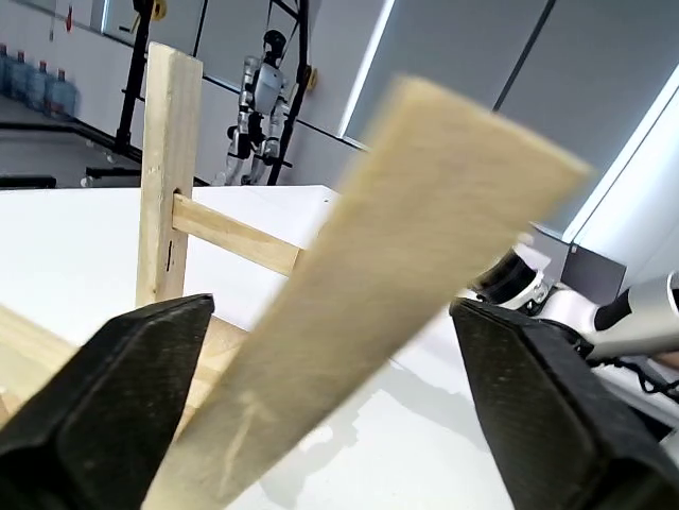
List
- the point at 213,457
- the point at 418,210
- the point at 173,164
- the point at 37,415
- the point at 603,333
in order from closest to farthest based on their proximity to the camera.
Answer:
1. the point at 37,415
2. the point at 418,210
3. the point at 213,457
4. the point at 173,164
5. the point at 603,333

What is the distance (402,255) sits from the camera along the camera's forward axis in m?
0.08

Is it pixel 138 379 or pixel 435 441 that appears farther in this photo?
pixel 435 441

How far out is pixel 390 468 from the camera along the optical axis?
29.4 cm

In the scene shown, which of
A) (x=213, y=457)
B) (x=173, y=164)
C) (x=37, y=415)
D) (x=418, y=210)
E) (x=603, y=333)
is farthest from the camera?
(x=603, y=333)

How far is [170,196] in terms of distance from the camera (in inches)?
9.13

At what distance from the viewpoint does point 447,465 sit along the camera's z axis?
32.5 cm

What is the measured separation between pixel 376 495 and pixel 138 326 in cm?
26.8

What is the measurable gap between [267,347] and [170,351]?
25mm

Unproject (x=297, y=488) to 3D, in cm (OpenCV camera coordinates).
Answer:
(-3.1, 15.6, 24.1)

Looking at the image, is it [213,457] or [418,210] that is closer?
[418,210]

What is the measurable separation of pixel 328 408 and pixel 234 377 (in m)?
0.03

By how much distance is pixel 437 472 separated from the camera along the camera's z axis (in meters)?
0.31

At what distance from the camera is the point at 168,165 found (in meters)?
0.22

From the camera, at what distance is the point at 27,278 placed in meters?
0.30

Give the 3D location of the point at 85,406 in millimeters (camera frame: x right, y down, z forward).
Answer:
(-43, 22, 55)

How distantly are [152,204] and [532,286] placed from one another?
1.216ft

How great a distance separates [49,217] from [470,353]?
517 mm

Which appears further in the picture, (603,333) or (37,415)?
(603,333)

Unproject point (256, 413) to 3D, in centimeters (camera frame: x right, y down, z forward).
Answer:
(-2.6, 4.3, 10.2)

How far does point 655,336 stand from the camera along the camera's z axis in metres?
0.30

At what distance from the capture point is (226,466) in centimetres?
11.2
